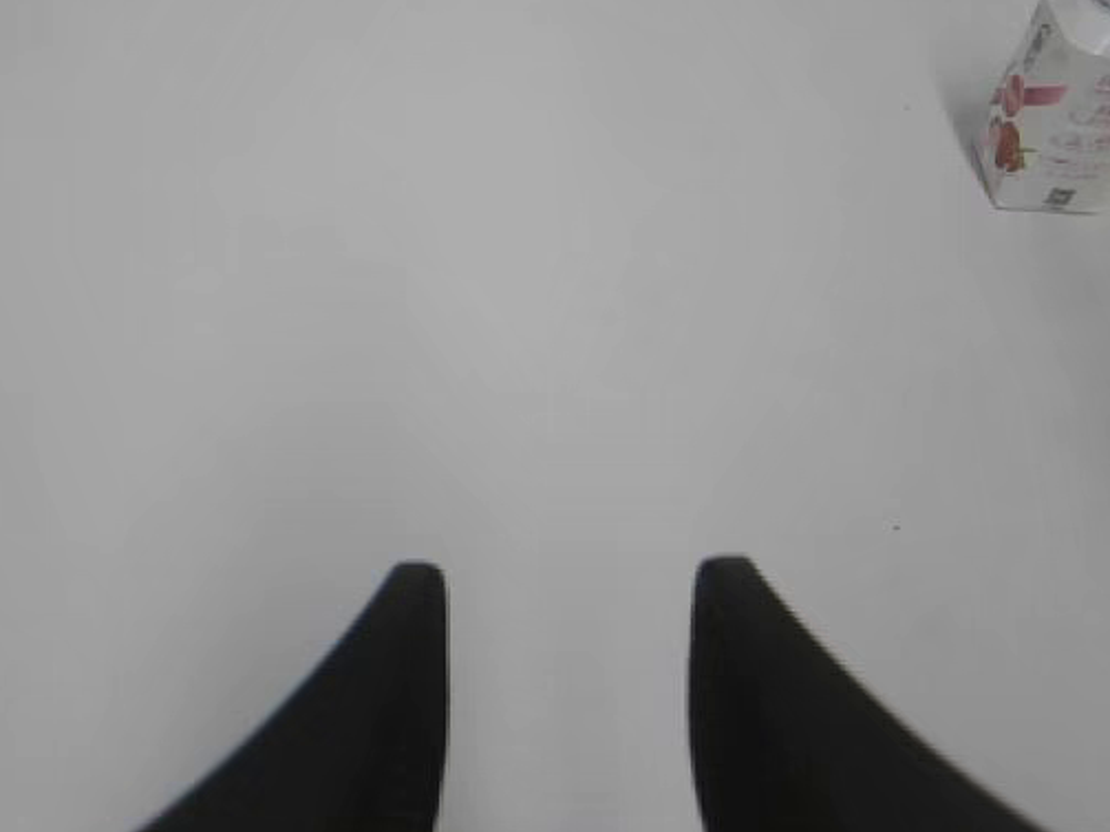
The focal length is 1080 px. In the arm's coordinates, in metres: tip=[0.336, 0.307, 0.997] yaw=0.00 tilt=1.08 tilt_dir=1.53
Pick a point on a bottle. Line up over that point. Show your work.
Bottle: pixel (1078, 98)
Going straight down, the gripper lands: below the image
Error right in the image ≈ 0.221 m
Error up in the image ≈ 0.312 m
Image right, in the arm's axes = (cos(yaw), sin(yaw)) = (cos(0.00), sin(0.00)) = (1.000, 0.000)
Image up, in the arm's axes = (-sin(yaw), cos(yaw)) = (0.000, 1.000)
Move = error right × image right + error up × image up = 0.221 × (1.000, 0.000) + 0.312 × (0.000, 1.000) = (0.221, 0.312) m
Goal = tip + move = (0.336, 0.307) + (0.221, 0.312) = (0.557, 0.619) m
Length of the move = √(0.221² + 0.312²) = 0.382 m
Lined up to begin with (within 0.02 m)? 0.382 ≥ 0.02, so no
